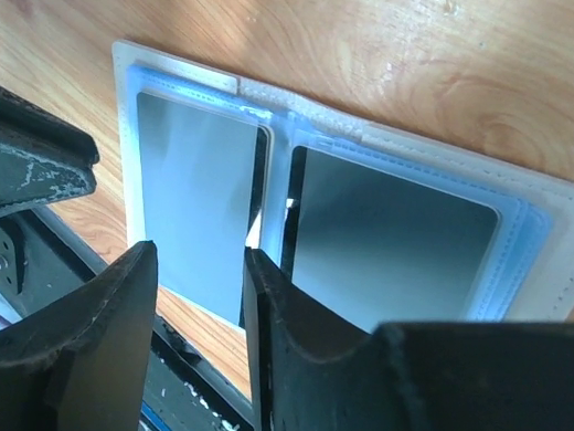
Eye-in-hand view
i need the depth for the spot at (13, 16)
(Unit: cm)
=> 20.1 cm
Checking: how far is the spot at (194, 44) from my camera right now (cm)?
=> 15.2 cm
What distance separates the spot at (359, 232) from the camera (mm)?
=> 142 mm
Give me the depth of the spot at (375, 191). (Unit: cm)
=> 13.4 cm
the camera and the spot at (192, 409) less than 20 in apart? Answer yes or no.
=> Yes
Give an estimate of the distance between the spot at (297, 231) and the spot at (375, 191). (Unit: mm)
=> 31 mm
